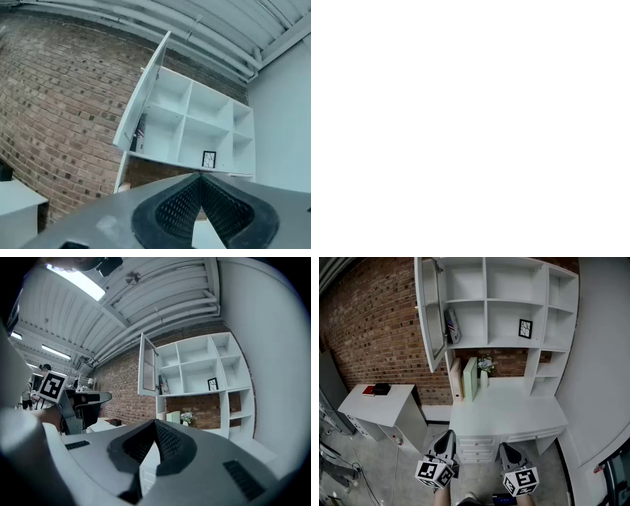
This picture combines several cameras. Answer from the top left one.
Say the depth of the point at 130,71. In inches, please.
Roughly 45.5 inches.
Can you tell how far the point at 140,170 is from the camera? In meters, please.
Roughly 0.925 meters.
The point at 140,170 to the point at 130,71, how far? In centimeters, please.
Roughly 89.7 centimeters.
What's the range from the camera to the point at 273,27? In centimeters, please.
Roughly 72.9 centimeters.
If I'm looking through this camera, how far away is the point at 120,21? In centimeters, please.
Roughly 115.6 centimeters.
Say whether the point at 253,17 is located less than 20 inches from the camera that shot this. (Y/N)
N.
